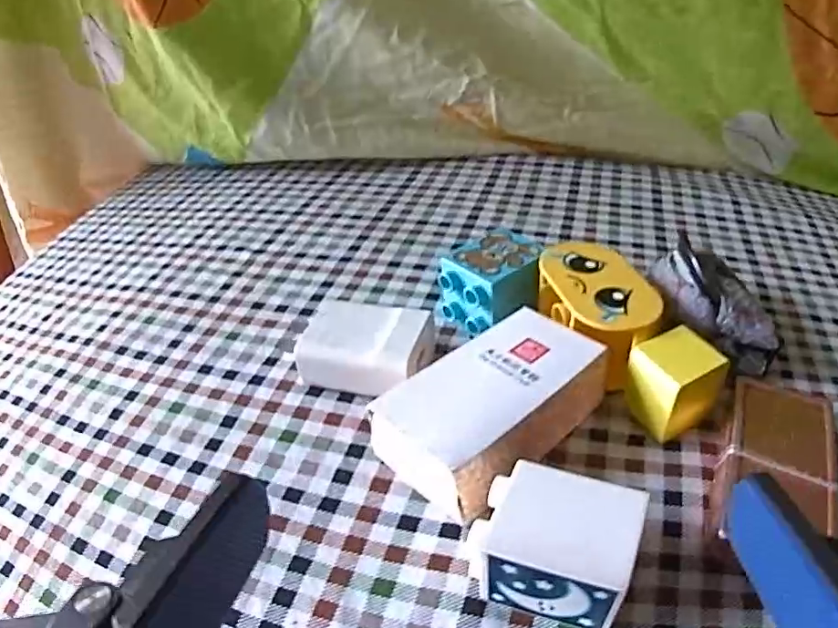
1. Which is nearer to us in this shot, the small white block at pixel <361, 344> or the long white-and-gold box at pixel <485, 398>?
The long white-and-gold box is closest.
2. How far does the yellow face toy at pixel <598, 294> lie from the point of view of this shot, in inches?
The yellow face toy at pixel <598, 294> sits about 8.4 inches away.
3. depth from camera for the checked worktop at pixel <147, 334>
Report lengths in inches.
Roughly 9.5 inches.
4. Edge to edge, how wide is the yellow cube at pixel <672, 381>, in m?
Somewhere near 0.039 meters.
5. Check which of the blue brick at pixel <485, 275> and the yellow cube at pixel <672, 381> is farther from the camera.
The blue brick sits farther back.
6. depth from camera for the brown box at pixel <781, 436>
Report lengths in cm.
It's 17.4 centimeters away.
